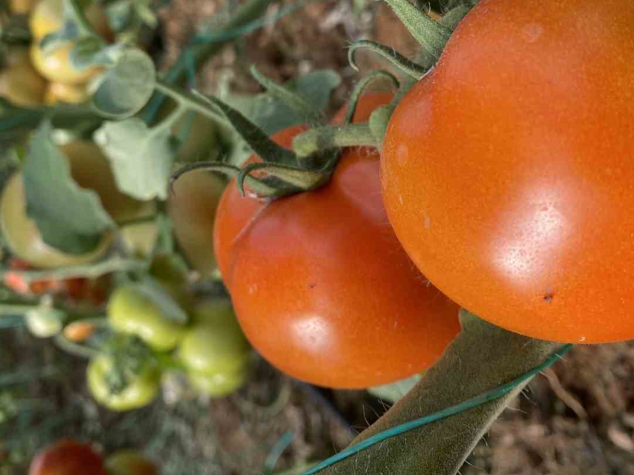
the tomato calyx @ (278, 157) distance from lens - 22.0 cm
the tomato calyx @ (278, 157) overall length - 6.0 cm
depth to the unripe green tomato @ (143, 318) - 40.0 cm
